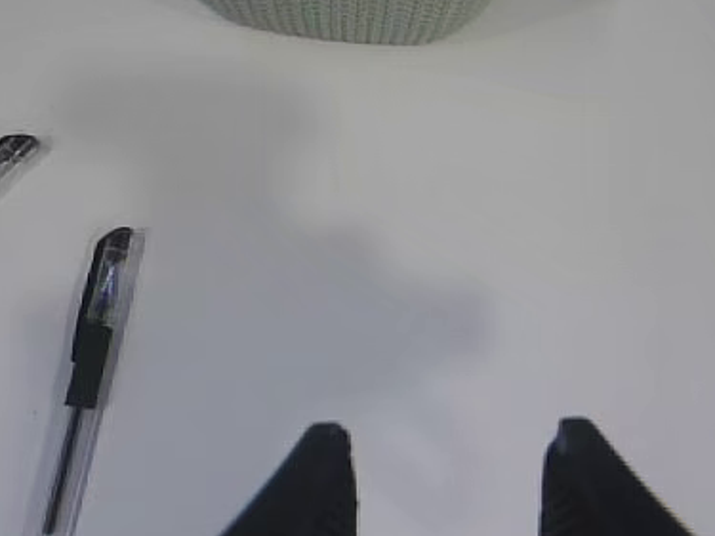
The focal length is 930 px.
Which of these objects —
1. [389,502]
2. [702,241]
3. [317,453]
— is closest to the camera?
[317,453]

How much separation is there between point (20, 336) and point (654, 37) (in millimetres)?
286

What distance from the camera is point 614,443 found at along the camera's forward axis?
1.142 feet

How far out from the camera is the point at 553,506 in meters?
0.11

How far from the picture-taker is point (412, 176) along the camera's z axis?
38.0cm

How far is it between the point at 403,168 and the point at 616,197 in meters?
0.09

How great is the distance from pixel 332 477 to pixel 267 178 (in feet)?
0.94

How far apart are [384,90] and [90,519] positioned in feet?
0.65

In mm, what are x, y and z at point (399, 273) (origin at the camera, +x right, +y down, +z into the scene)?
(16, 2, 367)

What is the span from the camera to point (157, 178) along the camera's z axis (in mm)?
378

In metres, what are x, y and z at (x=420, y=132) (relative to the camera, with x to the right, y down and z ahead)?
(0.026, -0.056, 0.386)

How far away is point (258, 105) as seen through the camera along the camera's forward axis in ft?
1.27

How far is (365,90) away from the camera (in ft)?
1.28

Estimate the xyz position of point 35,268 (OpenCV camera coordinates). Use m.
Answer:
(-0.119, 0.000, 0.366)

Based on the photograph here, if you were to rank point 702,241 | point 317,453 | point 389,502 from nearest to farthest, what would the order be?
point 317,453 < point 389,502 < point 702,241

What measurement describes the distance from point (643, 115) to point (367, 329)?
15.1cm

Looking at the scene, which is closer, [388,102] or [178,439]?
[178,439]

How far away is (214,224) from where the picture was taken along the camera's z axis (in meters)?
0.37

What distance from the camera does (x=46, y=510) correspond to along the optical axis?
0.34 metres

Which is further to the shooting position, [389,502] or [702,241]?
[702,241]

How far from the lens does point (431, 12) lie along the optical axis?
357 millimetres

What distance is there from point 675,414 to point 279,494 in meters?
0.29
